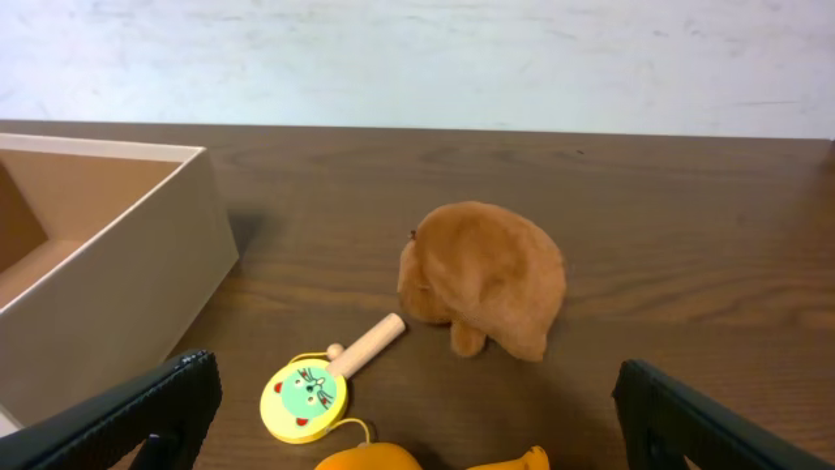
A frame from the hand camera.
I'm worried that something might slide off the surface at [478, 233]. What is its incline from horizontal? About 31°.
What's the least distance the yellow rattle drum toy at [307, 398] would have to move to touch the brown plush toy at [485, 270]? About 0.8 centimeters.
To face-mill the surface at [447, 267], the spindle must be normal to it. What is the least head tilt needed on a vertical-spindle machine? About 61°.
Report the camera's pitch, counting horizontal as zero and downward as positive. About 36°.
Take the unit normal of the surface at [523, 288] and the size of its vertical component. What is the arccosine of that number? About 61°.
